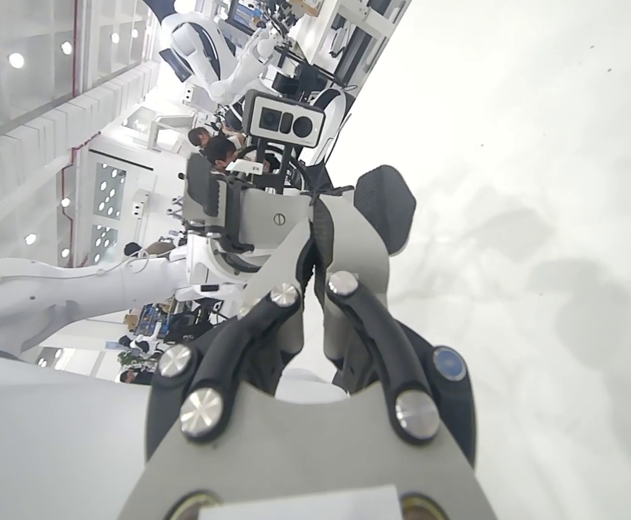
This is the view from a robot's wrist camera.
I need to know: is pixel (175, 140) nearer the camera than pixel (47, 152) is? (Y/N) N
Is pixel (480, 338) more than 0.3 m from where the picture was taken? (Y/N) N
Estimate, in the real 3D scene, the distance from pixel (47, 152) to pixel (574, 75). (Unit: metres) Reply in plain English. Around 5.59 m.
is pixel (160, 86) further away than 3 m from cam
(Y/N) Y
